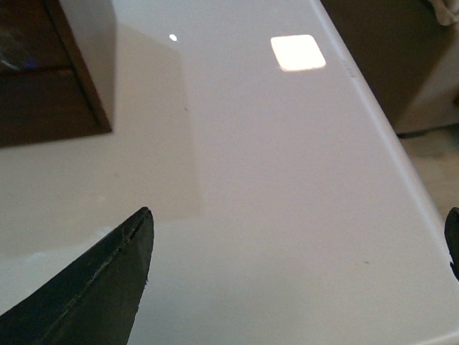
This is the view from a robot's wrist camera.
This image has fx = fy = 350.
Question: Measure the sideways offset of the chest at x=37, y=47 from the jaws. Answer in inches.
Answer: 8.8 inches to the left

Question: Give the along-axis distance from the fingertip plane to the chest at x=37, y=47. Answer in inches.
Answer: 9.8 inches

